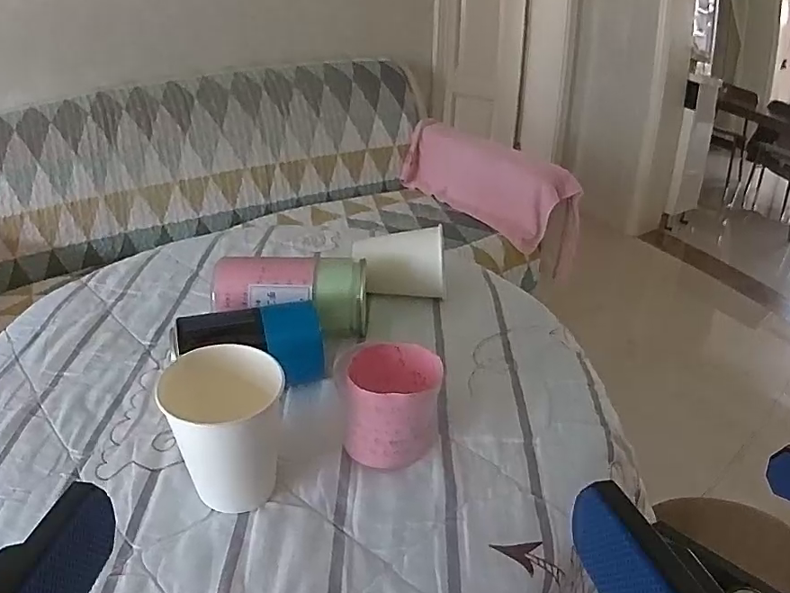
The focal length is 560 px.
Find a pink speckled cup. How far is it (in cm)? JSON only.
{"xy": [389, 405], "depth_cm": 32.7}
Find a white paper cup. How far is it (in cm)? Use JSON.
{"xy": [224, 425], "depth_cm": 27.6}
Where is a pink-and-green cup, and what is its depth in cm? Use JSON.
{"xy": [294, 285], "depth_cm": 46.1}
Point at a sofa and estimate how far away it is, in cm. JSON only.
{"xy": [191, 157], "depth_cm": 144.2}
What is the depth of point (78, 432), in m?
0.38
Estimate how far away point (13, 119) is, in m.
1.23
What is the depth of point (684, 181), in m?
2.45
